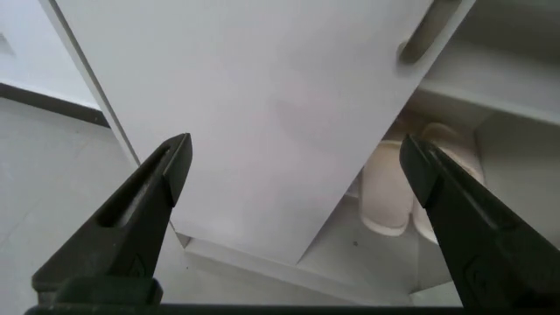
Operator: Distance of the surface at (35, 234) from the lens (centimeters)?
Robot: ~63.0 cm
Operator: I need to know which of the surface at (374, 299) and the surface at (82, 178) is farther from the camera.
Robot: the surface at (82, 178)
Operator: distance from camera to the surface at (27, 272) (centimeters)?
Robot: ~58.7 cm
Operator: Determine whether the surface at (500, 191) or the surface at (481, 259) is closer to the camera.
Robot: the surface at (481, 259)
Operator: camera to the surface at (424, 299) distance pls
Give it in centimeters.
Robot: ~48.8 cm
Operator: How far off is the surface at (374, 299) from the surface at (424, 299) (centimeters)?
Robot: ~8.4 cm
